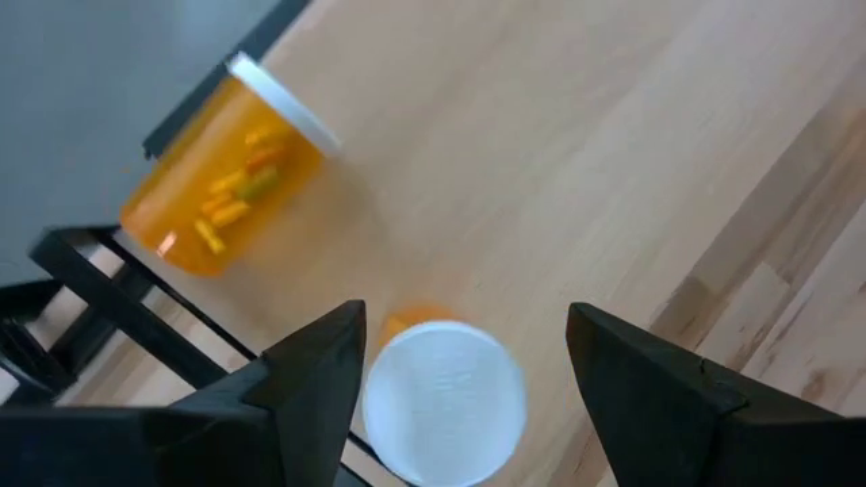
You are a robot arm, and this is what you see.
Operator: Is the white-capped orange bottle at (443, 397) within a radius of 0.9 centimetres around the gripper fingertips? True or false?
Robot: false
